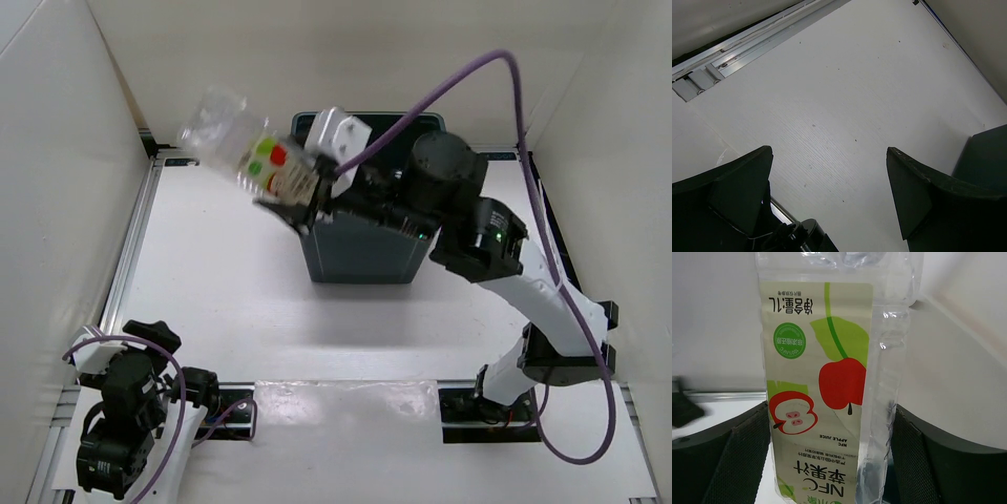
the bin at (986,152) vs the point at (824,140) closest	The point at (824,140)
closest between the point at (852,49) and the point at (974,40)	The point at (852,49)
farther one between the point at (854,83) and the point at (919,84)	The point at (919,84)
